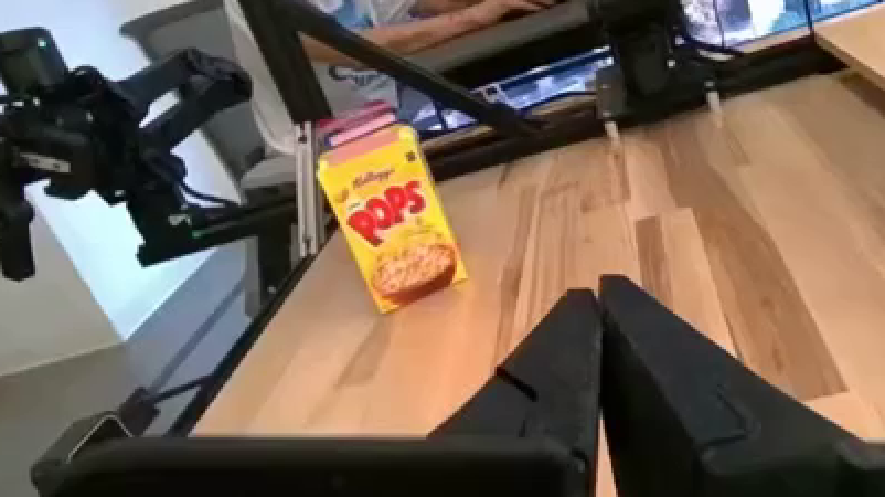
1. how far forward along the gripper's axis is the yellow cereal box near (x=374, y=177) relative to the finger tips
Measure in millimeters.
389
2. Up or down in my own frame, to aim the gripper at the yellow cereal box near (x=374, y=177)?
down
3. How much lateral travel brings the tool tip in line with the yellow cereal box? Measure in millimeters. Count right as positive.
-123
